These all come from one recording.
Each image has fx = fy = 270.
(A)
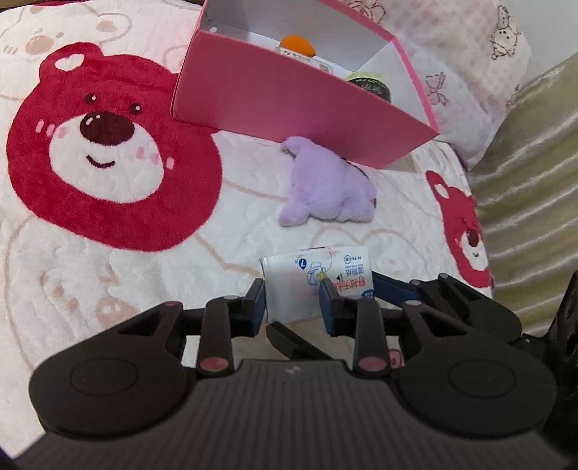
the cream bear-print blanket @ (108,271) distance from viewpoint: 15.6cm.
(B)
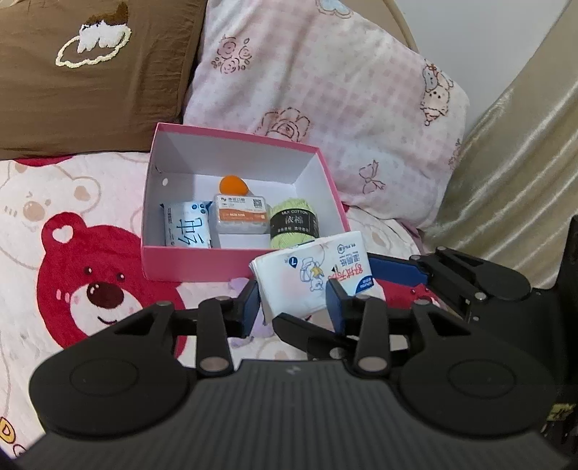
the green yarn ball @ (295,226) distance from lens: 40.3cm.
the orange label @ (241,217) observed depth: 41.9cm.
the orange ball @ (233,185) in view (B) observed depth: 44.2cm.
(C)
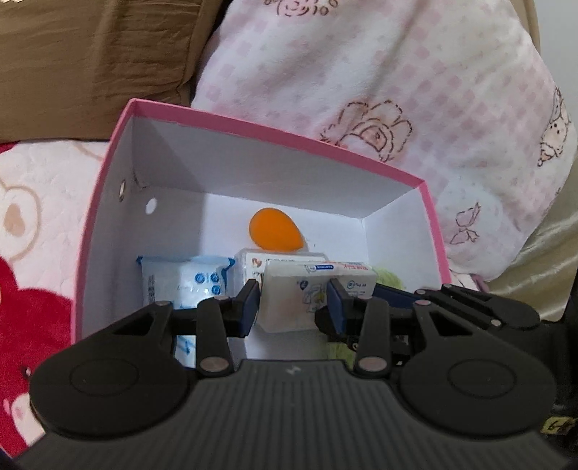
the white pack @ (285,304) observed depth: 14.7cm.
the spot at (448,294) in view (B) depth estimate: 14.8cm.
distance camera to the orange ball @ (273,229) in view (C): 24.3cm.
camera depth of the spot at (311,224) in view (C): 30.9cm.
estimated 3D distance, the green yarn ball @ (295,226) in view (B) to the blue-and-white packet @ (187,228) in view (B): 16.0cm.
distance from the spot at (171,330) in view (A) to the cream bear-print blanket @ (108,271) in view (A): 12.4cm.
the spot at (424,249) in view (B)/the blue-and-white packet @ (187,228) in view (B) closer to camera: The blue-and-white packet @ (187,228) in view (B).
